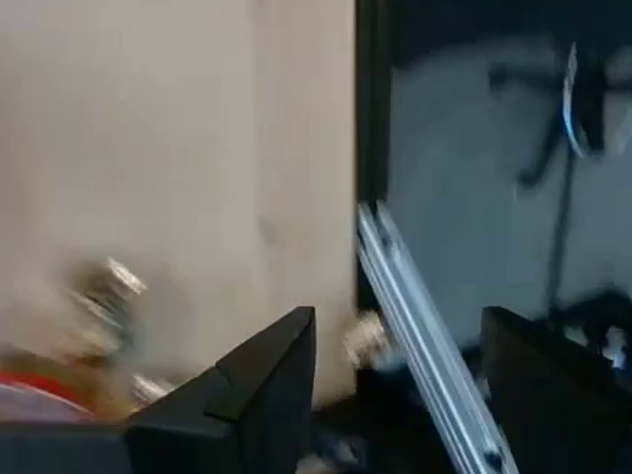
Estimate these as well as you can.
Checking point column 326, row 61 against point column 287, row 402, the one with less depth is point column 287, row 402.
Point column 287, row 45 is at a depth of 0.20 metres.
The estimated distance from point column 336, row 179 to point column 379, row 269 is 0.05 metres.
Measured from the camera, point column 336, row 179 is 0.23 metres away.
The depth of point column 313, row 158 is 0.22 metres.
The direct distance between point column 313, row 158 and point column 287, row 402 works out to 0.16 metres.
